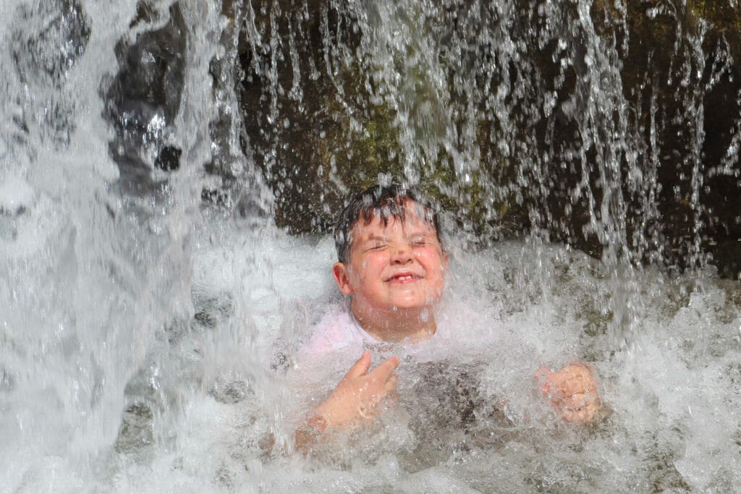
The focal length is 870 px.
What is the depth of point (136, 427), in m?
2.879
